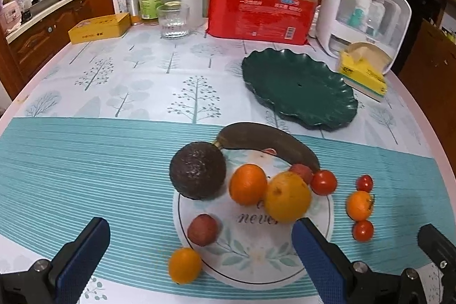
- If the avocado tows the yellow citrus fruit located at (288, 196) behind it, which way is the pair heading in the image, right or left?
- left
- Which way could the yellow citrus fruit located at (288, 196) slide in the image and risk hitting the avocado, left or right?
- left
